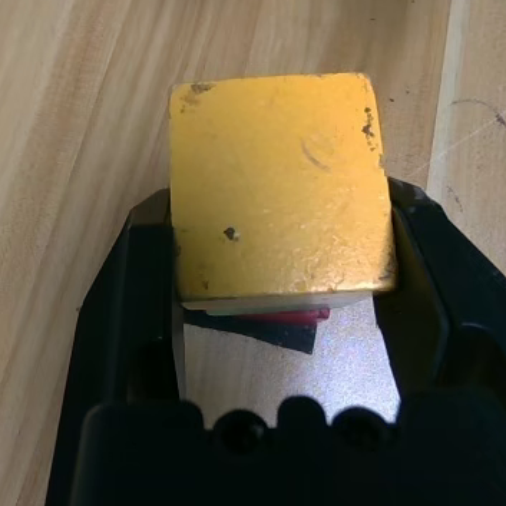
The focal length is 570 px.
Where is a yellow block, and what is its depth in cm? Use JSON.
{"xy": [283, 185], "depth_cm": 10.5}
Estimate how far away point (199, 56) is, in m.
0.243
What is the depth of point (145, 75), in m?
0.242
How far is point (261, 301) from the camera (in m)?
0.107
